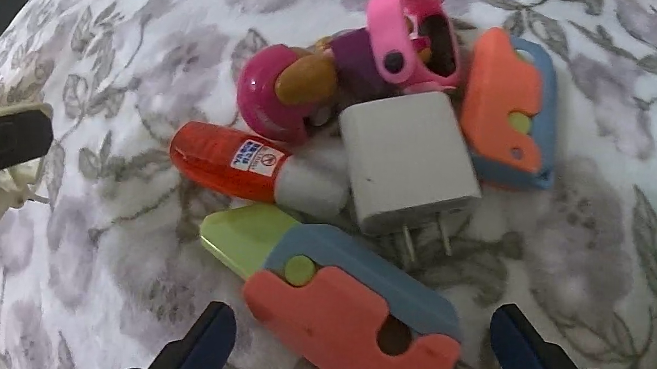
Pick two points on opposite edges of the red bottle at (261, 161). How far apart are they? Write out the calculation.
Actual span ≈ 2.3 cm
Edge pixels: (251, 199), (267, 140)
Span in pixels = √((267 - 251)² + (199 - 140)²) = 61 px
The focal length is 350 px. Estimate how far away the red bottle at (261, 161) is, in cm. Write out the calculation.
Depth = focal length × actual span / span in pixels = 350 × 2.3 / 61 = 13.2 cm
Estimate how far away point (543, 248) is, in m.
0.124
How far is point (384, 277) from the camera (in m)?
0.107
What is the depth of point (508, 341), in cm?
9.6
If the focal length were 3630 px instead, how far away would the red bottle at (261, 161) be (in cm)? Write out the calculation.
Depth = focal length × actual span / span in pixels = 3630 × 2.3 / 61 = 136.9 cm
